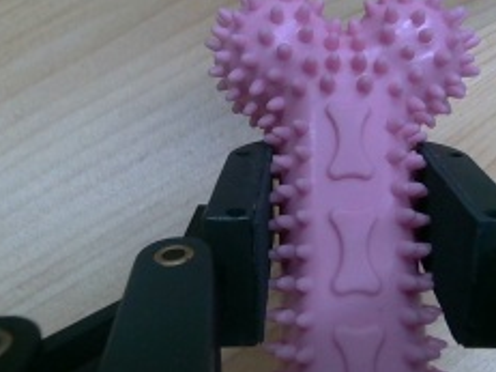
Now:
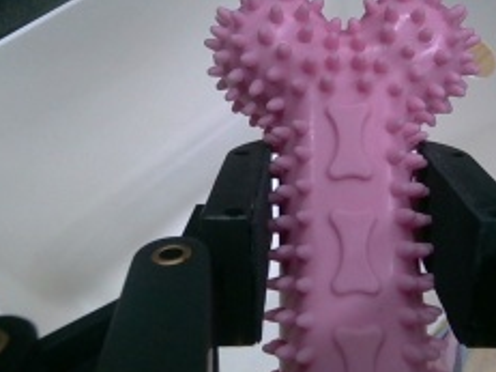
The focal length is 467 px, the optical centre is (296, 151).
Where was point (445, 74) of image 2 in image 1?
moved
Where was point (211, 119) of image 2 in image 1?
out of view
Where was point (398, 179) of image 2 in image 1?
moved
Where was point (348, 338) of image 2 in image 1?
moved
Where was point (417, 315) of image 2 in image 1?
on the gripper
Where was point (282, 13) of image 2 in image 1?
moved
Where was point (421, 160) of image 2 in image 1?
on the gripper
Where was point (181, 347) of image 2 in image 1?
on the gripper
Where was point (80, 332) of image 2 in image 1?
on the gripper
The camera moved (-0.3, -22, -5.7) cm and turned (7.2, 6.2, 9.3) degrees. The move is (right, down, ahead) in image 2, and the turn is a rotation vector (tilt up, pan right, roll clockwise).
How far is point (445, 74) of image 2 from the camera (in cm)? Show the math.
In image 1: it moved, so can't triangulate
Depth by eye ≈ 9.8 cm
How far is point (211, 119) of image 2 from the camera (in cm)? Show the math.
In image 1: out of view, so can't triangulate
Depth by eye ≈ 31.6 cm
